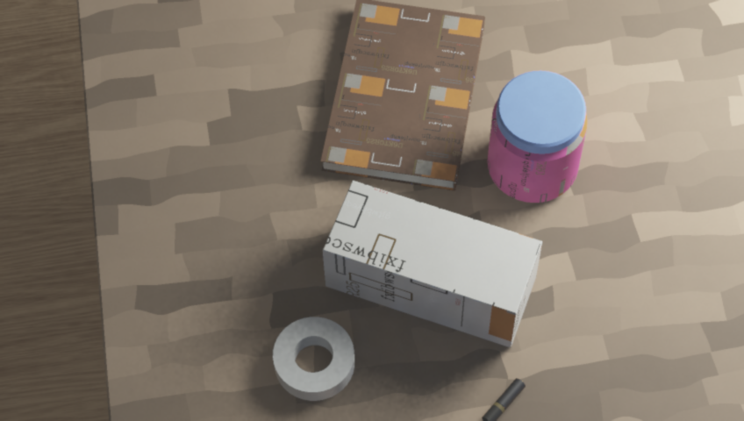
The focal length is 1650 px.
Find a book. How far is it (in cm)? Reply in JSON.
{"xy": [404, 95], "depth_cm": 144.1}
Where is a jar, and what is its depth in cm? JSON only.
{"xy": [537, 136], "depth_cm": 132.7}
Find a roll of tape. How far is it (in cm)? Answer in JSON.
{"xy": [305, 338], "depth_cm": 133.6}
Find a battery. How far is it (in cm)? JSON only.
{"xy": [504, 401], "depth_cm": 131.7}
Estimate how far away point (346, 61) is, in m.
1.46
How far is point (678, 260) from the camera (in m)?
1.38
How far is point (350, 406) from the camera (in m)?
1.33
